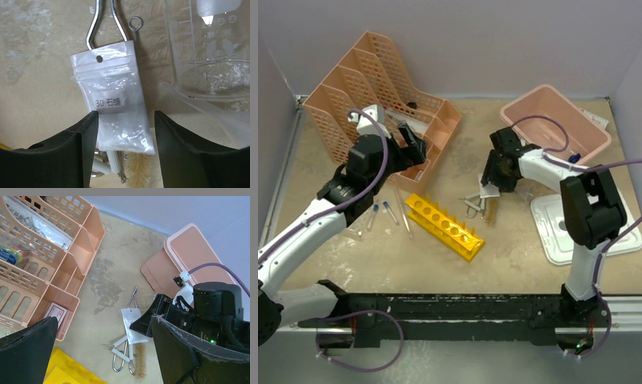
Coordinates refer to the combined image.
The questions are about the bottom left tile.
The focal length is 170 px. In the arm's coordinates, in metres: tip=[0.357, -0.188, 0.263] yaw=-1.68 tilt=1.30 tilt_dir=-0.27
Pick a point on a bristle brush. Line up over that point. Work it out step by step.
Bristle brush: at (139, 366)
Spot straight below the gripper: (49, 347)
Gap right in the image ~ 0.222 m
Gap up in the image ~ -0.034 m
Image right, in the arm's axes = (cos(yaw), sin(yaw)) = (cos(-1.68), sin(-1.68)) = (-0.109, -0.994)
Image up, in the arm's axes = (-sin(yaw), cos(yaw)) = (0.994, -0.109)
Move = gap right * image right + gap up * image up = 0.222 * (-0.109, -0.994) + (-0.034) * (0.994, -0.109) = (-0.058, -0.217) m
Target = tip + move = (0.357, -0.188) + (-0.058, -0.217) = (0.299, -0.405) m
Distance to move = sqrt((-0.058)**2 + (-0.217)**2) = 0.225 m
Lined up before moving (within 0.02 m)? 0.225 >= 0.02, so no
